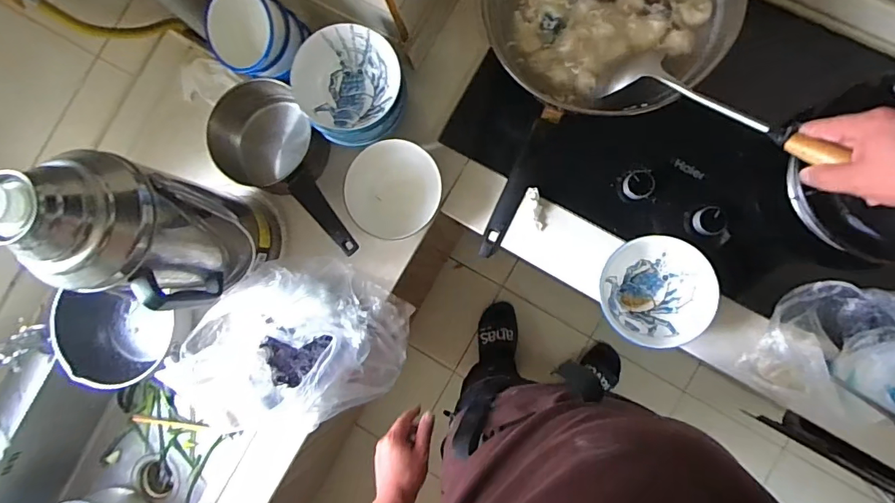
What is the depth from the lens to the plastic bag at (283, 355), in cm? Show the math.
Edge pixels: (155, 373), (400, 373)
Physical size across the view ≈ 35.9 cm
Size in the image = 400 − 155 = 245 px
Focal length ≈ 470 px
Distance = focal length × physical size ÷ size in the image = 470 × 35.9 ÷ 245 = 68.9 cm
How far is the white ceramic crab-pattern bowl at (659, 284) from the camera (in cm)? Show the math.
Edge pixels: (599, 291), (720, 292)
Physical size across the view ≈ 17.1 cm
Size in the image = √((720 − 599)² + (292 − 291)²) = 121 px
Distance = focal length × physical size ÷ size in the image = 470 × 17.1 ÷ 121 = 66.4 cm
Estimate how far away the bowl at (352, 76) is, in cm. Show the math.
Edge pixels: (290, 76), (401, 76)
Physical size across the view ≈ 15.7 cm
Size in the image = 401 − 290 = 111 px
Distance = focal length × physical size ÷ size in the image = 470 × 15.7 ÷ 111 = 66.5 cm
